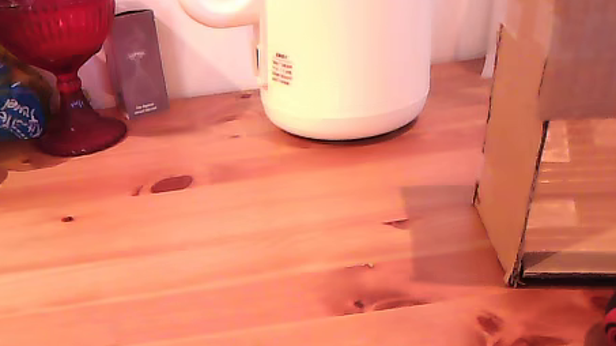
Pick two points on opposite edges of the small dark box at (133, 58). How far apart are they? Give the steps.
Actual span ≈ 10.7 cm
Endpoints: (125, 11), (144, 114)
Apparent span = √((144 - 125)² + (114 - 11)²) = 105 px
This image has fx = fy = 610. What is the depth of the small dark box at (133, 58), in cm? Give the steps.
Distance from the camera = focal length × actual span / apparent span = 610 × 10.7 / 105 = 62.2 cm
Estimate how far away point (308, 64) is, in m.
0.518
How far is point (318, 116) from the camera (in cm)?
53.8
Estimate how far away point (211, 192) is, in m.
0.492
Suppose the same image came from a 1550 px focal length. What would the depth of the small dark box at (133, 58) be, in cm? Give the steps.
Distance from the camera = focal length × actual span / apparent span = 1550 × 10.7 / 105 = 158.0 cm
